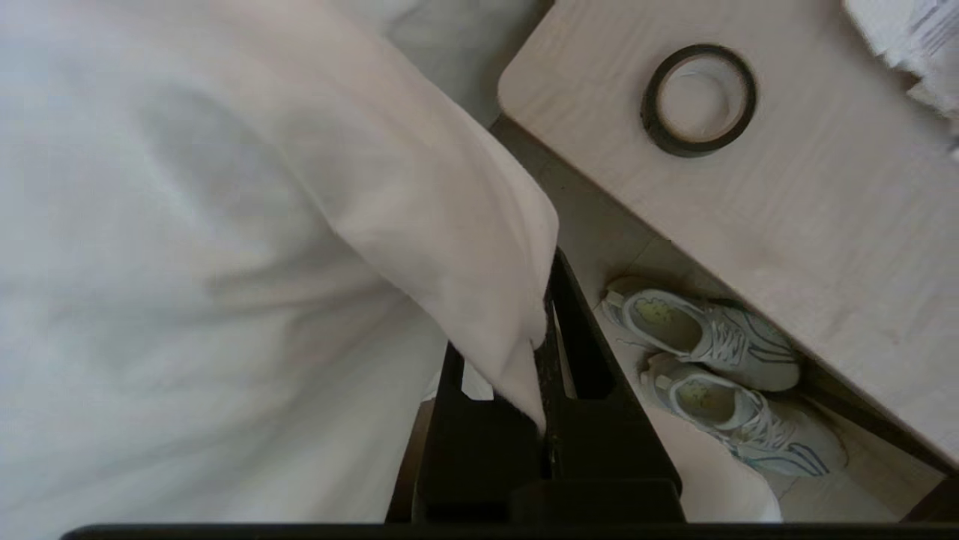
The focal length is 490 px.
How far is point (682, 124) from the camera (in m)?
0.30
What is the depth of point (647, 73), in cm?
30.0
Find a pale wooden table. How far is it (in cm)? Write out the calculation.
Pixel: (786, 225)
Endpoints: (721, 280), (886, 70)
Size in the image = √((886 - 721)² + (280 - 70)²) = 267 px
Physical size ≈ 16.1 cm
Distance from the camera = focal length × physical size / size in the image = 490 × 16.1 / 267 = 29.5 cm
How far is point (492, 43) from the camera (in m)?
0.34
